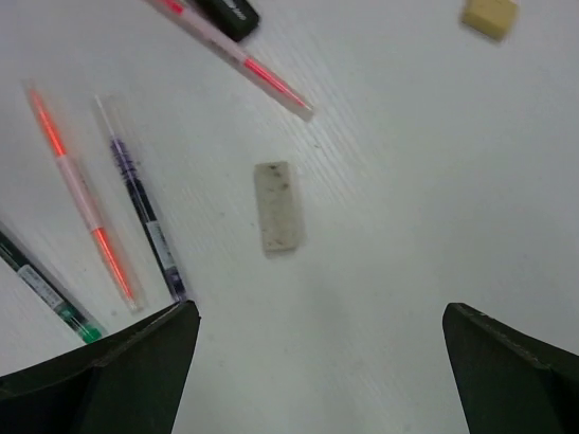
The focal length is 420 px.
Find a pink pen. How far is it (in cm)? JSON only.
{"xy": [212, 36], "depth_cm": 26.0}
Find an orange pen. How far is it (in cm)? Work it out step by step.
Location: (75, 184)
Edges: (28, 84), (136, 309)
Apparent size = sqrt((136 - 28)**2 + (309 - 84)**2) = 250 px
Real size ~ 15.1 cm
Distance = focal length * real size / apparent size = 420 * 15.1 / 250 = 25.4 cm
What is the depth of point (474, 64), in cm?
28.8
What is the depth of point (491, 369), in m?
0.105
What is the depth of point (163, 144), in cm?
25.8
